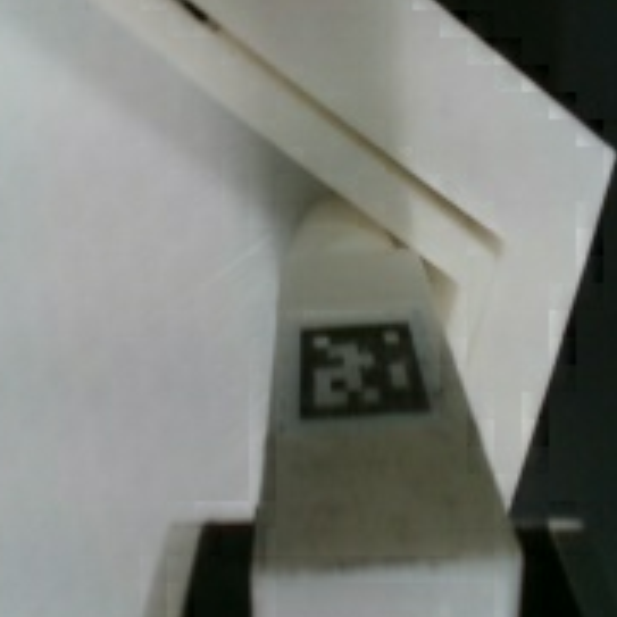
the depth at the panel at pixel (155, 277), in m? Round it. The depth of the panel at pixel (155, 277) is 0.15 meters.
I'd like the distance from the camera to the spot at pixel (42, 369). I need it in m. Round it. The depth of the spot at pixel (42, 369) is 0.15 meters.
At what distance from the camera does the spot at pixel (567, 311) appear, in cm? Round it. In this image, the depth of the spot at pixel (567, 311) is roughly 12 centimeters.
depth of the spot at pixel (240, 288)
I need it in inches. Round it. The depth of the spot at pixel (240, 288) is 6 inches.
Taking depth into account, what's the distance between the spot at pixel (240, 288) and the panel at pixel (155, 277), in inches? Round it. The estimated distance from the panel at pixel (155, 277) to the spot at pixel (240, 288) is 1 inch.
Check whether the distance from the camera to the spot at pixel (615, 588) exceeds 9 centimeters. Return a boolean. true
